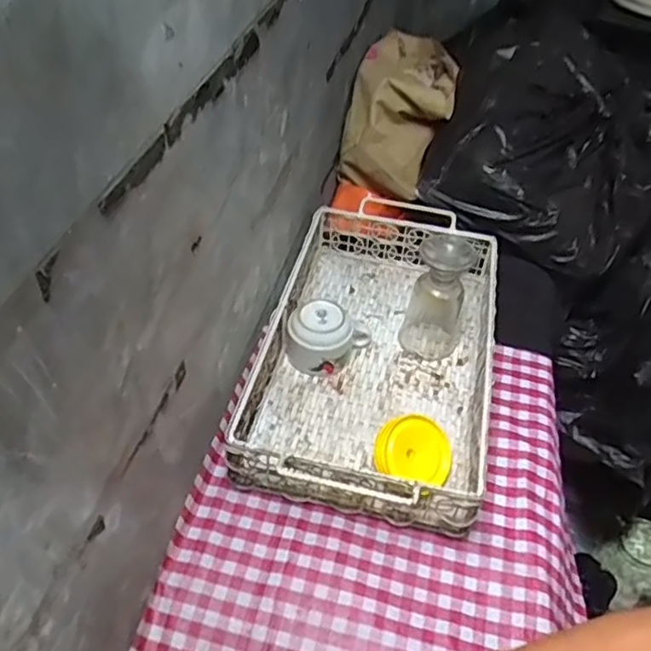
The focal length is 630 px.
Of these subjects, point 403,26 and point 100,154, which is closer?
point 100,154

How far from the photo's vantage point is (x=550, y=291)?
0.930 metres

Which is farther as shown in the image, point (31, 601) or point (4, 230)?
point (31, 601)

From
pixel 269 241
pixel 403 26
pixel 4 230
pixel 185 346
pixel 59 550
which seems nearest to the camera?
pixel 4 230

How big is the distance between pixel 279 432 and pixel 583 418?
1.941 feet

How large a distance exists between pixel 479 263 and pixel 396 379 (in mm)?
220

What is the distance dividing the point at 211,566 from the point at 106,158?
411 mm

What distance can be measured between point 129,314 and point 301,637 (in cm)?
34.2

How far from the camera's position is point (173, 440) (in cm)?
54.4

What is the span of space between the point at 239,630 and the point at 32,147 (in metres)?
0.454

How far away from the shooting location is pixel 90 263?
350mm

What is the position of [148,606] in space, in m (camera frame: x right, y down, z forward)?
(-0.161, 0.256, 0.572)

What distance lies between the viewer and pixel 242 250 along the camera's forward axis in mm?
612

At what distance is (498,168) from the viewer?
0.809 meters

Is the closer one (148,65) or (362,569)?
(148,65)

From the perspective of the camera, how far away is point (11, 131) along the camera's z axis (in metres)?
0.266

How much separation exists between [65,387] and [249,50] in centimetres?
31.1

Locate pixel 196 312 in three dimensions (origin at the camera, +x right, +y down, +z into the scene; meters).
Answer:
(-0.110, -0.011, 0.534)

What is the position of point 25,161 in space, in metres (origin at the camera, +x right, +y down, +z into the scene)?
(-0.134, -0.074, 0.281)

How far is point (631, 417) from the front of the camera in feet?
3.334

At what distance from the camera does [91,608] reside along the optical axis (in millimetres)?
447

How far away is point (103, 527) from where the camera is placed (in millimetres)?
437

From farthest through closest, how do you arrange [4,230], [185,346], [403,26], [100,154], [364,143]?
[403,26], [364,143], [185,346], [100,154], [4,230]
